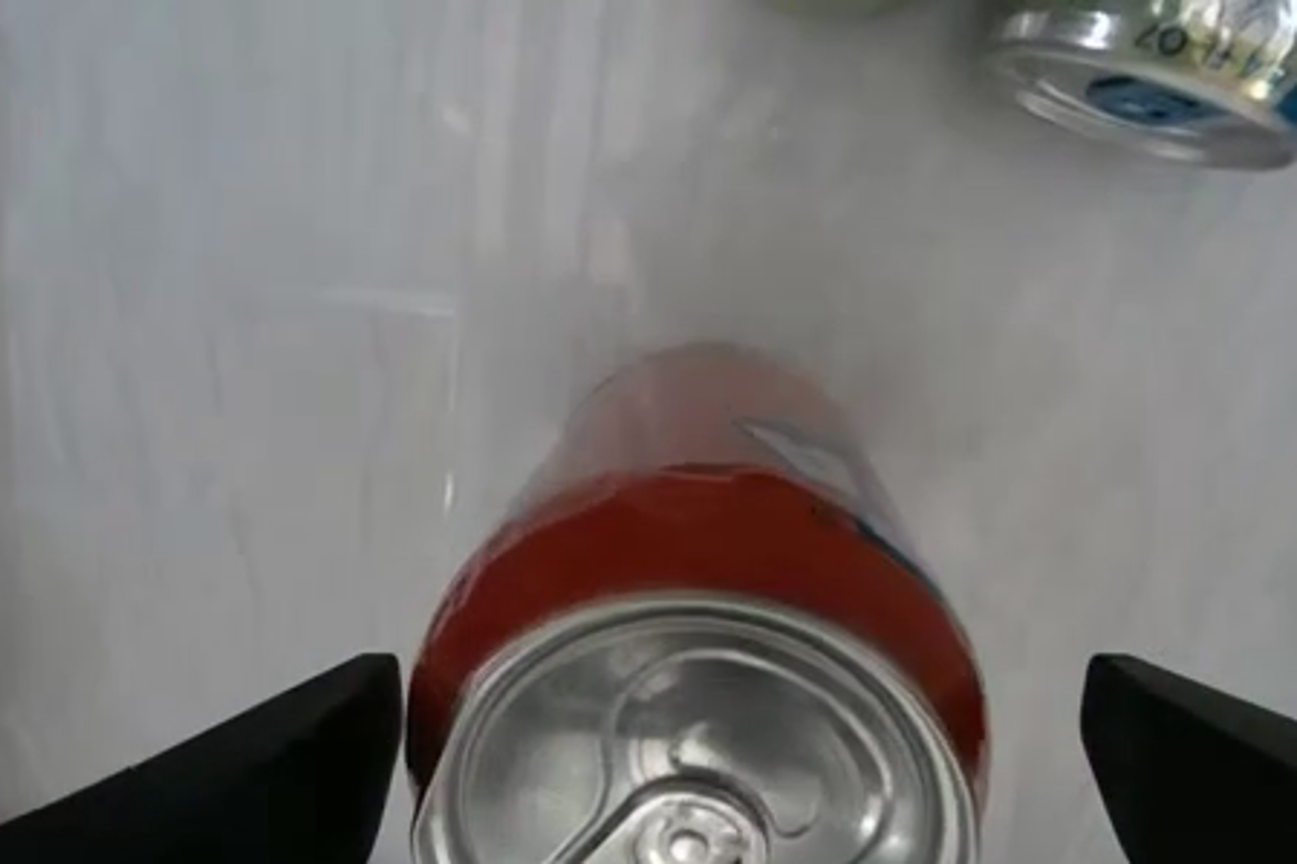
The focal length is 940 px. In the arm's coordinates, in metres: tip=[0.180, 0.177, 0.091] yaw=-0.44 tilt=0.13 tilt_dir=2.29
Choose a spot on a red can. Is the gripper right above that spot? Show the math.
Red can: pixel (700, 703)
Where the gripper would land: (733, 692)
Offset right in the picture ≈ -0.003 m
Offset up in the picture ≈ 0.007 m
Picture right, in the arm's axes = (cos(yaw), sin(yaw)) = (cos(-0.44), sin(-0.44)) = (0.905, -0.426)
Picture up, in the arm's axes = (-sin(yaw), cos(yaw)) = (0.426, 0.905)
Move = offset right · picture right + offset up · picture up = -0.003 · (0.905, -0.426) + 0.007 · (0.426, 0.905) = (0.000, 0.008) m
Goal = tip + move = (0.180, 0.177) + (0.000, 0.008) = (0.180, 0.185) m
Length of the move = √(0.000² + 0.008²) = 0.008 m
Lined up (within 0.02 m)? 0.008 < 0.02, so yes
